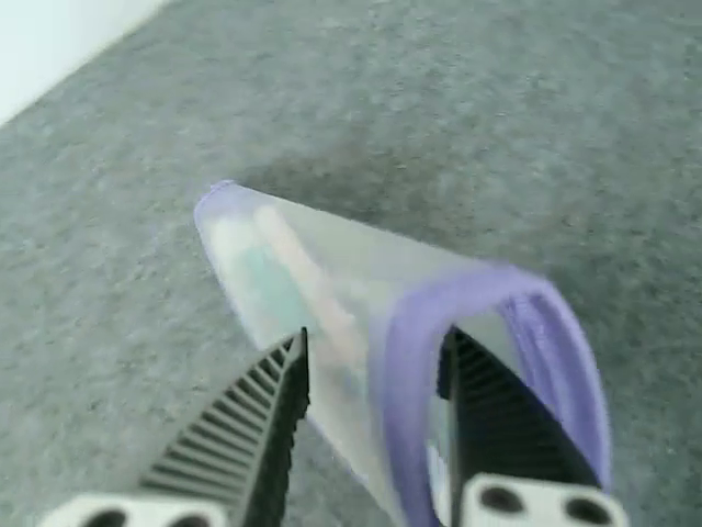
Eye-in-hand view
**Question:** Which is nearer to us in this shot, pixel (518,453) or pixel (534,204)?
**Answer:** Pixel (518,453)

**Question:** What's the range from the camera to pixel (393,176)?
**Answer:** About 33.4 centimeters

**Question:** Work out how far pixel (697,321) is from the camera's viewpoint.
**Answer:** About 28.7 centimeters

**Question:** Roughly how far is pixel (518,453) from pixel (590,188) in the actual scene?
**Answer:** About 27.7 centimeters

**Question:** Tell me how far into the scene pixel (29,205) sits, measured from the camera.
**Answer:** About 35.4 centimeters

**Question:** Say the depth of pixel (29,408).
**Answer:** About 30.8 centimeters

